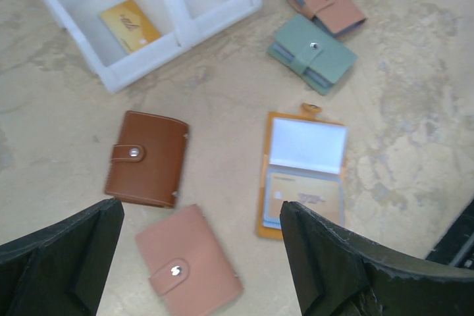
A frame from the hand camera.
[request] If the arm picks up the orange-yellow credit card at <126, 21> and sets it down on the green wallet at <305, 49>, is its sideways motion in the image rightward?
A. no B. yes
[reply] B
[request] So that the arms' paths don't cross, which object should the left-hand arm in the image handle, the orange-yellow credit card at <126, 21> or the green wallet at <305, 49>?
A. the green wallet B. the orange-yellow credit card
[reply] B
